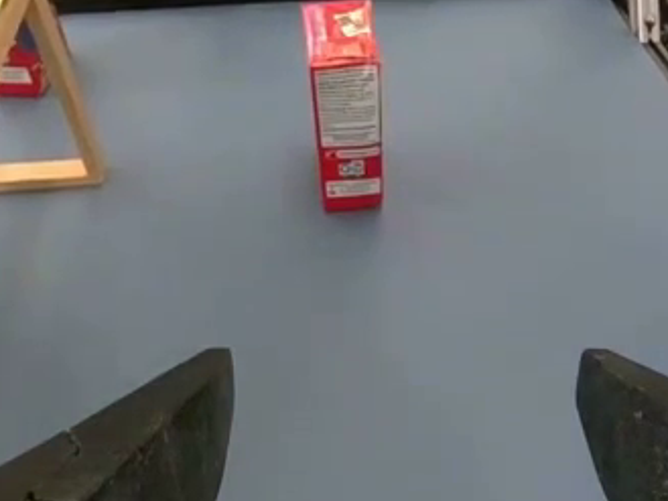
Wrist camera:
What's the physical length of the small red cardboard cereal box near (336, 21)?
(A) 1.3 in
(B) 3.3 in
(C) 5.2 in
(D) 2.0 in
C
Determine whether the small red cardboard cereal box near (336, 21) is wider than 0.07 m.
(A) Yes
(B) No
B
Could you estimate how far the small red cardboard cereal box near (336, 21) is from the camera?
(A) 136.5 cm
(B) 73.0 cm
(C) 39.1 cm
C
